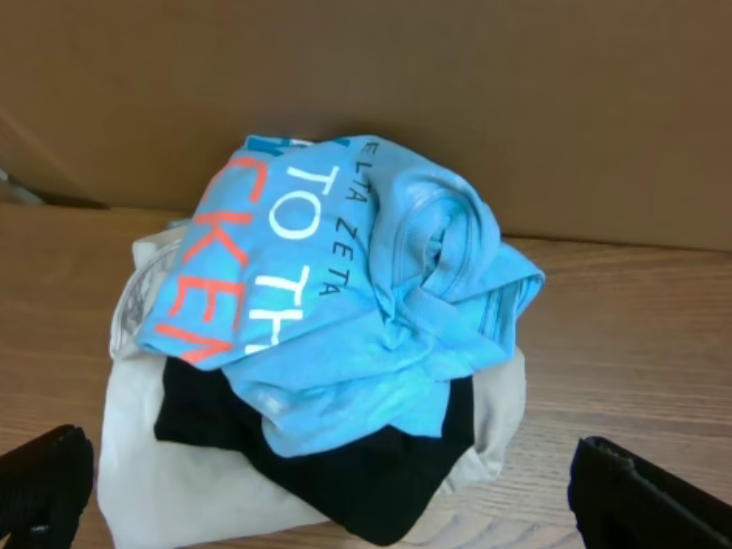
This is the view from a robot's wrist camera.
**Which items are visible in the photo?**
A light blue printed garment, a black garment and off-white fabric are piled on a wood-grain surface before a brown wall, with dark gripper fingers at the edges.

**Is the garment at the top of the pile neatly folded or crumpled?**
It is crumpled.

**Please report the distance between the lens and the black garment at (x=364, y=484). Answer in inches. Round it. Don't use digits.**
thirteen inches

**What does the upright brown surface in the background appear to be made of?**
It appears to be made of cardboard.

